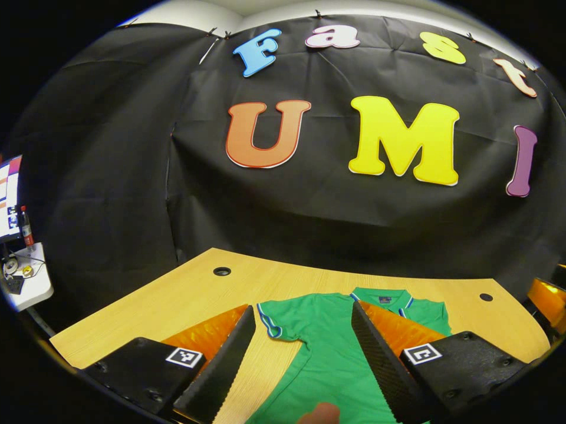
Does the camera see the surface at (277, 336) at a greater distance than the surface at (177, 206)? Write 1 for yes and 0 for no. 0
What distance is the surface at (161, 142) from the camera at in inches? around 24.2 inches
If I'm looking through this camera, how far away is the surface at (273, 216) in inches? around 24.8 inches
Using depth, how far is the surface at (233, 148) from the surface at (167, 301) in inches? around 22.5 inches
